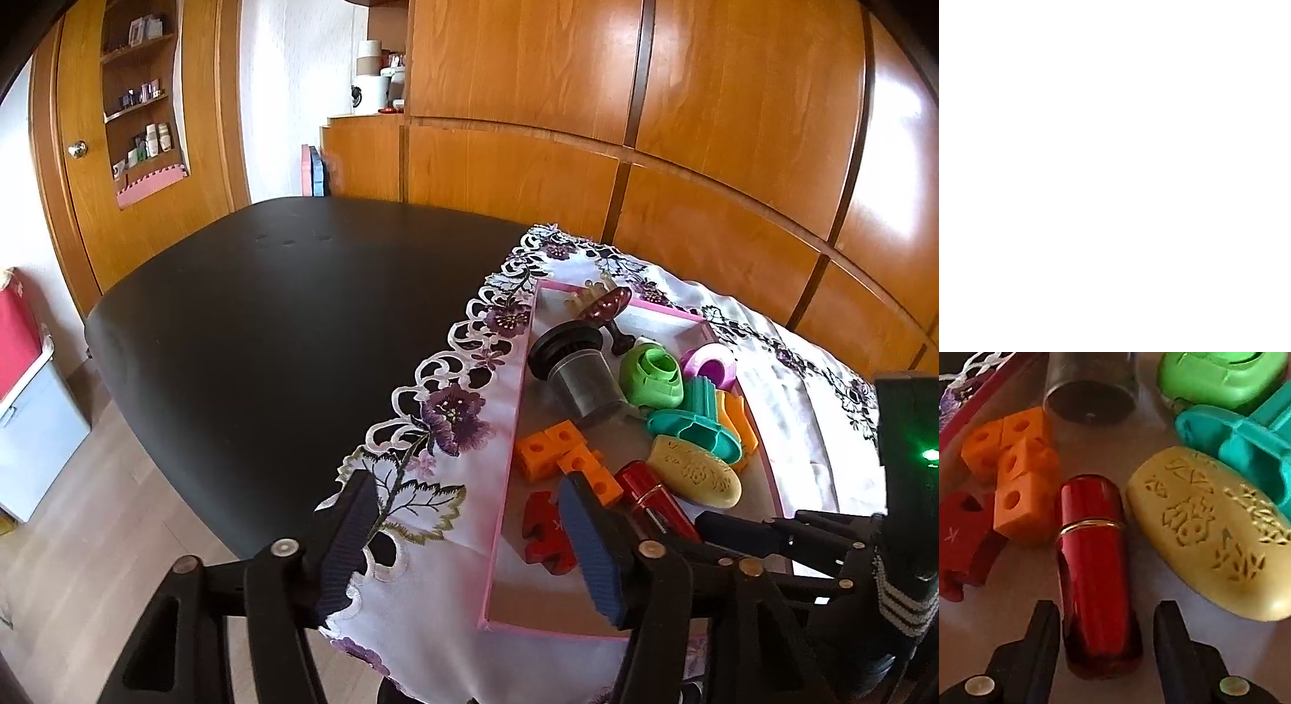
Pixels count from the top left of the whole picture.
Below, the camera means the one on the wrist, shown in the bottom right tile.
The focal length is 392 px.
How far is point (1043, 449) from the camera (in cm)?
16.1
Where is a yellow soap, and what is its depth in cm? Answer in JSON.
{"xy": [1220, 532], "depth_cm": 11.8}
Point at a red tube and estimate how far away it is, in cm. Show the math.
Pixel: (1097, 573)
Endpoints: (1060, 580), (1127, 572)
Apparent size = sqrt((1127 - 1060)^2 + (580 - 572)^2) = 67 px
Physical size ≈ 2.2 cm
Distance = focal length * physical size / apparent size = 392 * 2.2 / 67 = 12.9 cm
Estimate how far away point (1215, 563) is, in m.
0.115
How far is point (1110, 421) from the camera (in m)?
0.177
